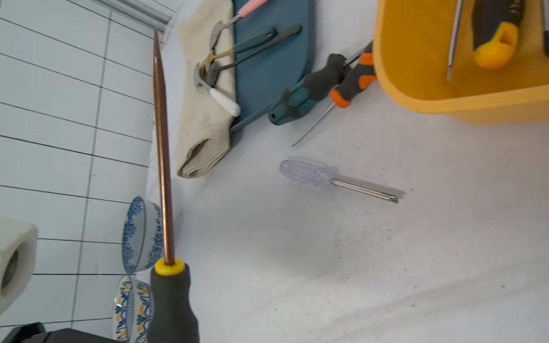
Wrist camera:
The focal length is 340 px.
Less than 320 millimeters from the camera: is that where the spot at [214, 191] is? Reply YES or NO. NO.
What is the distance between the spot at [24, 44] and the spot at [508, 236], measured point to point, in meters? It comes to 0.855 meters.
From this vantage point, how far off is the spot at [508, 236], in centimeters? 17.9 centimeters or so.
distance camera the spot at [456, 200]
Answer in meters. 0.209 meters.
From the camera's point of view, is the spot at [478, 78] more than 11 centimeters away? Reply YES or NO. YES.
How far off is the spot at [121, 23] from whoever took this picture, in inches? Depth: 33.2 inches.
